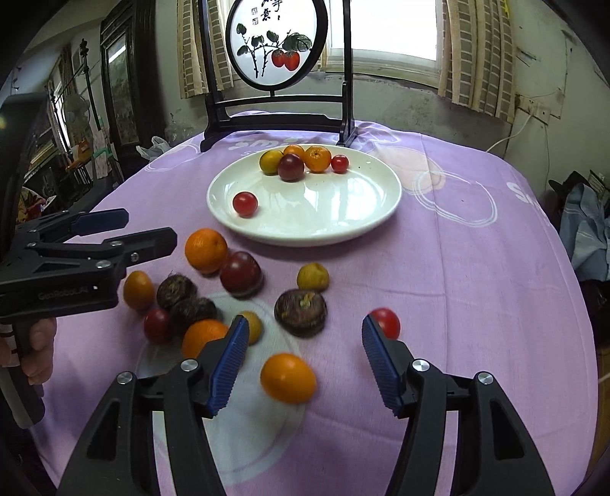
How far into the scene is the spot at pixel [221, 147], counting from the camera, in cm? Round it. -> Approx. 49 centimeters.
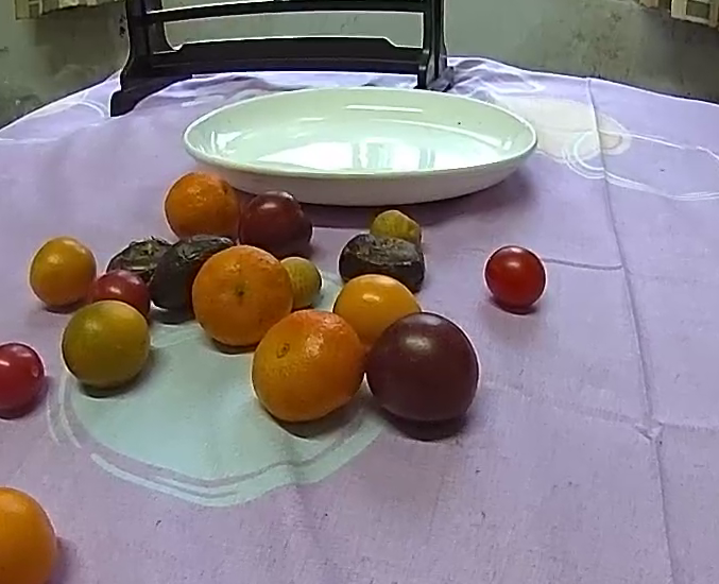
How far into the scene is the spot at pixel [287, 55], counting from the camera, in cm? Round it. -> Approx. 70 centimeters.
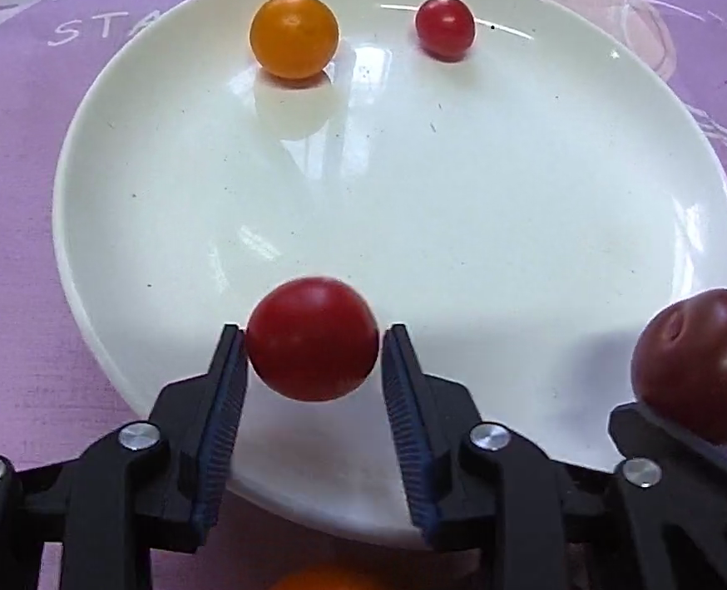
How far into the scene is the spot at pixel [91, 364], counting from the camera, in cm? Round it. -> Approx. 15 centimeters.
